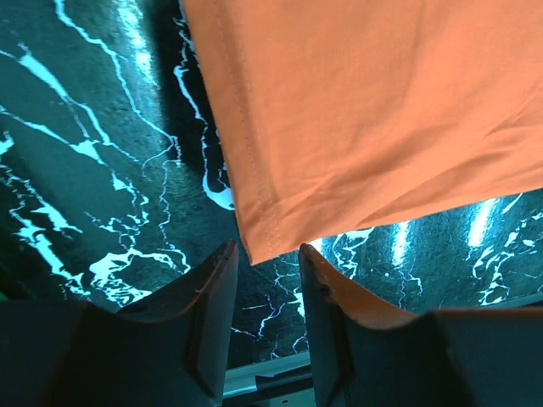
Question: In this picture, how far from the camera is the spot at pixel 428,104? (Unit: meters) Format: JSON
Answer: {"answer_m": 0.151}

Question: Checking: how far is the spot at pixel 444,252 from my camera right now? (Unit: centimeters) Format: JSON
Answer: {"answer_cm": 23.0}

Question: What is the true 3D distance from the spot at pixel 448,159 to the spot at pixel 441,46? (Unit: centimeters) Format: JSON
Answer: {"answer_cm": 6.0}

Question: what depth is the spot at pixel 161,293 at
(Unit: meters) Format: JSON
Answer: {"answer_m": 0.085}

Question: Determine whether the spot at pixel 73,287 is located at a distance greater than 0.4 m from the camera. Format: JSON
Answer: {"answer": false}

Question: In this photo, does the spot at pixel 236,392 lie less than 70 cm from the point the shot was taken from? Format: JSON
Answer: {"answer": true}

